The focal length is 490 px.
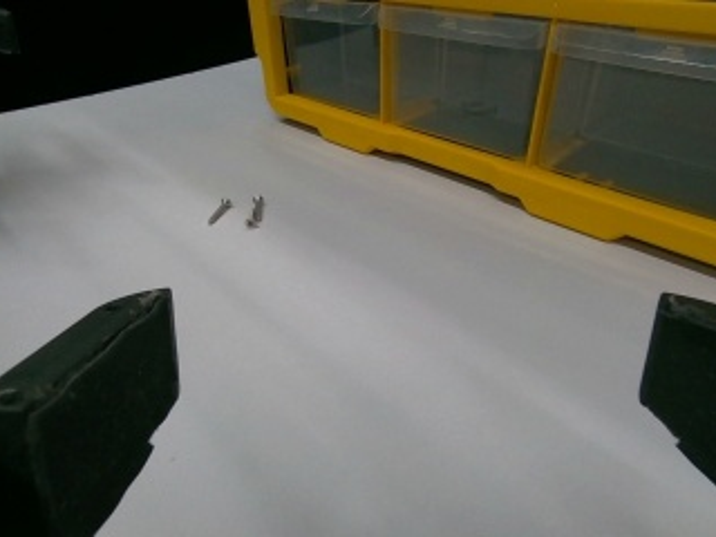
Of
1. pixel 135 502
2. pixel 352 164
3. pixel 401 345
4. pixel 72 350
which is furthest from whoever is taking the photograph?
pixel 352 164

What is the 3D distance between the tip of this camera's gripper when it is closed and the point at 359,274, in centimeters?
14.3

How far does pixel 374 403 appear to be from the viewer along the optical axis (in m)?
0.19

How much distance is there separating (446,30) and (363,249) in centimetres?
13.8

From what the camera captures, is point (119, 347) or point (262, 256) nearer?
point (119, 347)

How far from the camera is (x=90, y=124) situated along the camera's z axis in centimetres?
47.2

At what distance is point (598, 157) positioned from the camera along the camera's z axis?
26.5 centimetres

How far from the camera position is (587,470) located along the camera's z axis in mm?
160

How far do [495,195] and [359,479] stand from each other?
213 millimetres

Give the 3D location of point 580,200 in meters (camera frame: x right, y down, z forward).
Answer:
(0.123, -0.038, 0.268)

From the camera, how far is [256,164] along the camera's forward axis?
37.5cm

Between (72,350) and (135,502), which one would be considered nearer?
(72,350)

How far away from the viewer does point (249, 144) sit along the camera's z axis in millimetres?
409

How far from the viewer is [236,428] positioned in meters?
0.18

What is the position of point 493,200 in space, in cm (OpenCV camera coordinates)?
(8.7, -4.4, 31.1)

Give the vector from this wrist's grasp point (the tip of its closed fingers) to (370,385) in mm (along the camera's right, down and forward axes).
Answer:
(-4, 40, 82)

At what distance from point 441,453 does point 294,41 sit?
0.35 m

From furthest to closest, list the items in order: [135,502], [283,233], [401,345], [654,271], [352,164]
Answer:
[352,164] → [283,233] → [654,271] → [401,345] → [135,502]

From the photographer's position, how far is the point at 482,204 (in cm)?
30.8

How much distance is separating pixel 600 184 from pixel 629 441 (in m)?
0.15

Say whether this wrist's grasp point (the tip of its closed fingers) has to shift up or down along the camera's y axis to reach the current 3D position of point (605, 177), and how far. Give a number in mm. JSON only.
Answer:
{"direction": "up", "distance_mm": 57}

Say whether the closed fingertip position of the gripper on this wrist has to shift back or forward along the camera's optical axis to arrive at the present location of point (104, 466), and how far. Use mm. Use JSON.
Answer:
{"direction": "back", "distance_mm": 49}

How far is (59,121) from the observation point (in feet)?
1.57

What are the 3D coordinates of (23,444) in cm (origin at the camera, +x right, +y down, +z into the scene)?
(-3.5, 1.9, 5.1)

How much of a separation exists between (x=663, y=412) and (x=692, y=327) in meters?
0.02

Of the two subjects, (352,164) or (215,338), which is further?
(352,164)

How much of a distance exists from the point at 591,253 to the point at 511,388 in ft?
0.36
